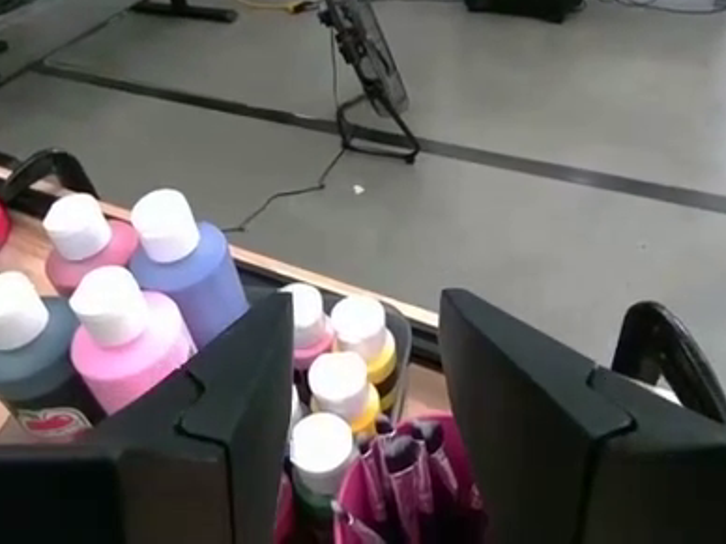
Estimate how far the bottles at x=130, y=311 sits to the left or right of the gripper tips. (Unit: centimeters) Number only. Use signs: + is right.
Answer: -9.0
Compared with the jaws, is the cup at x=405, y=479 on the left or the right?
Answer: right
With 5.9 centimeters more along my pointing direction, would I still be short of the bottles at x=130, y=311? Answer yes or no.
Answer: yes
i need the depth for the cup at x=405, y=479
(Unit: centimeters) Number only.
Answer: 22.2
